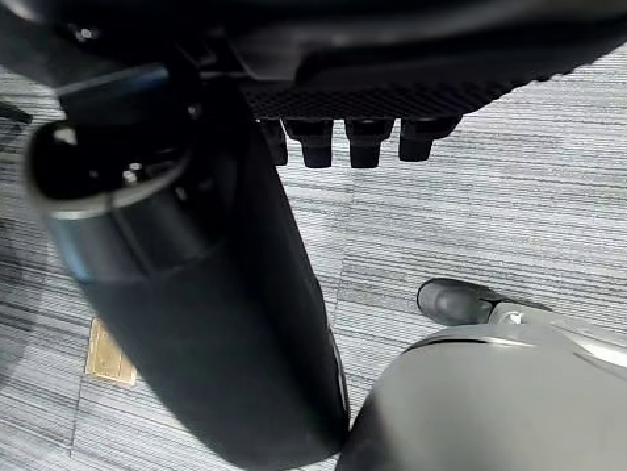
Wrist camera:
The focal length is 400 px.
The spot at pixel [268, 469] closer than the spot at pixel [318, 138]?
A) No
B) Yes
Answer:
B)
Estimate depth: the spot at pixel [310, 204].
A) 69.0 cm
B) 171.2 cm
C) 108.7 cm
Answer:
A)
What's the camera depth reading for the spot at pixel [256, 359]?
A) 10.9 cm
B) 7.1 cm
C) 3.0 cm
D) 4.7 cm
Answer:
B)
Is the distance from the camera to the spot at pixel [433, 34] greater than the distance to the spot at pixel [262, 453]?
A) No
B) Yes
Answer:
A)
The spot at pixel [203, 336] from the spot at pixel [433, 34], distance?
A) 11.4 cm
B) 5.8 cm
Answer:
B)
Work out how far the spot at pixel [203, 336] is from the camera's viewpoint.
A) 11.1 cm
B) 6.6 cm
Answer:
B)
